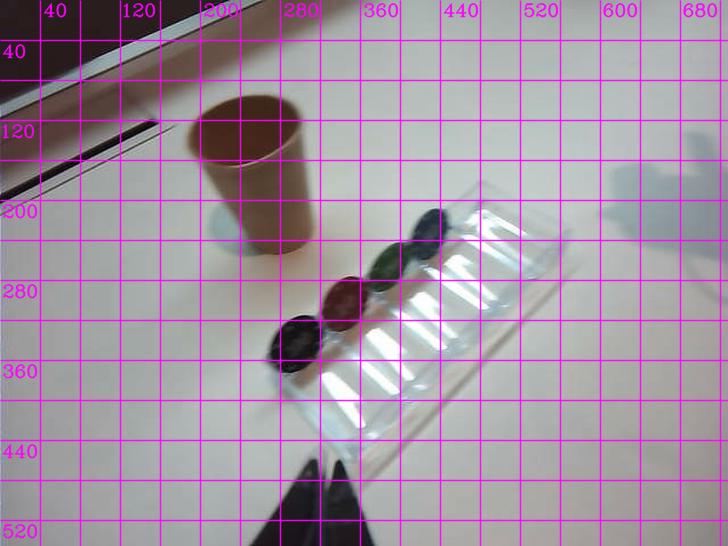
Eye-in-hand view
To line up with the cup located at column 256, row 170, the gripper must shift left.
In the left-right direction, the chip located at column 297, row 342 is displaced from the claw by 37 mm to the left.
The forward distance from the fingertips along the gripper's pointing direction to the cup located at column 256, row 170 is 235 mm.
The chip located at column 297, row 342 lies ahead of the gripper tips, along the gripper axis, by 181 mm.
